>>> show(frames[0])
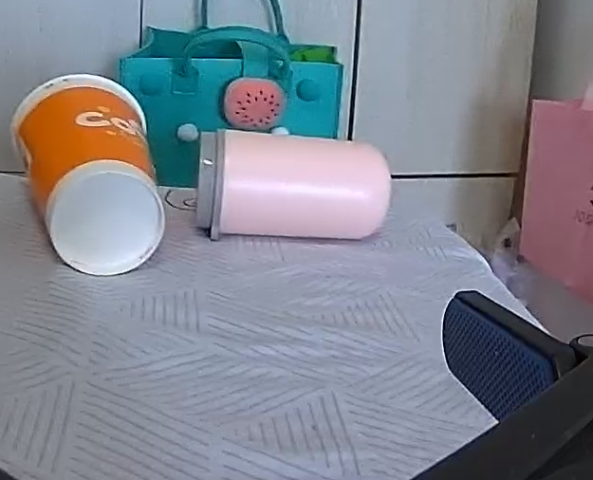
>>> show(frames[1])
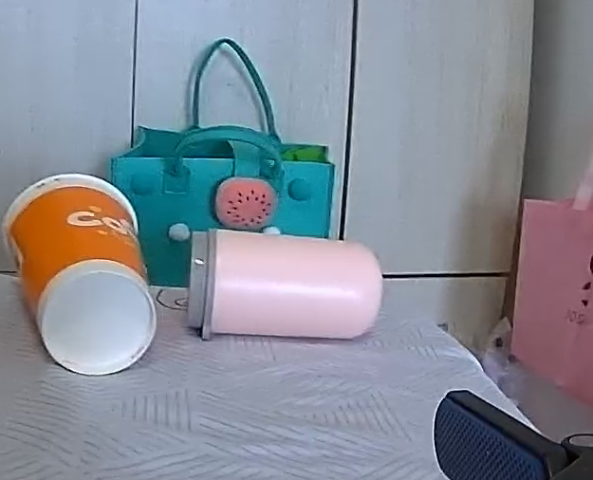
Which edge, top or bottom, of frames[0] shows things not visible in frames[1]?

bottom

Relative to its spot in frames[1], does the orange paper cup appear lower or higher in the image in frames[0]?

higher

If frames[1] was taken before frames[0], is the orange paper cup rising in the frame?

yes

